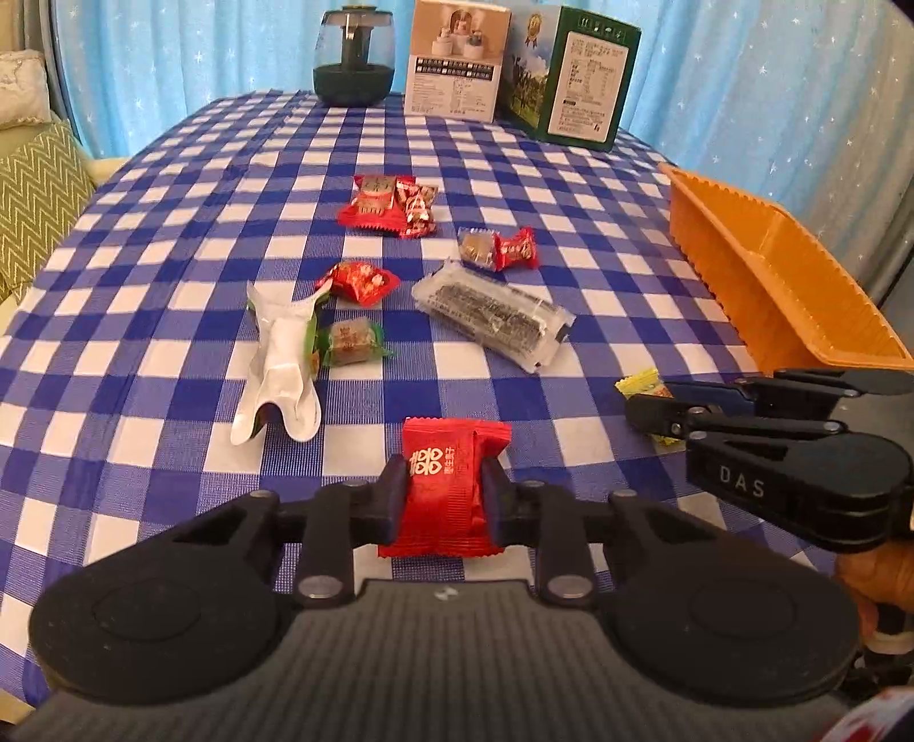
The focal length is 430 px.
Operator: When the green box near (569, 60) is moved over to the white packet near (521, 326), does it end up farther from the camera or closer to it?
Robot: Closer
Operator: Which horizontal direction in the frame leads the checked cloth near (128, 346) to the white packet?
Robot: Right
Operator: Keeping the checked cloth near (128, 346) where it is, which way must the green box near (569, 60) be moved to reach it, right or left?
Robot: Left
Operator: Tell me: is the checked cloth near (128, 346) closer to or farther from the camera than the green box near (569, 60)?
Robot: Closer
